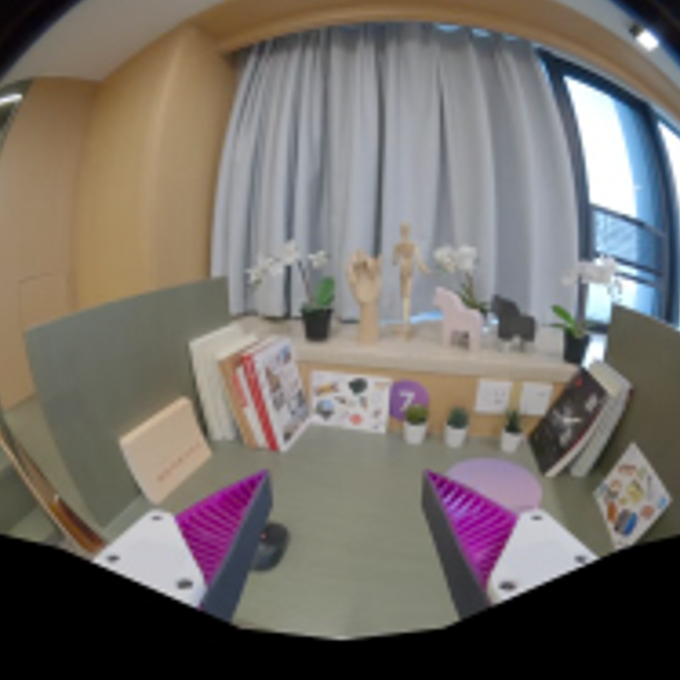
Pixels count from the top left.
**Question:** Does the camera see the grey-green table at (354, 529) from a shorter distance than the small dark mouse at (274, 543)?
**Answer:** no

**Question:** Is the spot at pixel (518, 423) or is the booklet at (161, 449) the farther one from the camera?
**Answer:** the spot at pixel (518, 423)

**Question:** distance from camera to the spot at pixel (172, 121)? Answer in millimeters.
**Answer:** roughly 827 millimeters

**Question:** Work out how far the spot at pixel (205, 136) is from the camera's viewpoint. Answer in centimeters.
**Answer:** roughly 102.3 centimeters

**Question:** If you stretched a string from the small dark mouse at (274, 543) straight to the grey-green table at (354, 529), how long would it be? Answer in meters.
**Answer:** roughly 0.148 meters

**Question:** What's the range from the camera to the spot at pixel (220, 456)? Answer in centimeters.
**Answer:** roughly 69.7 centimeters

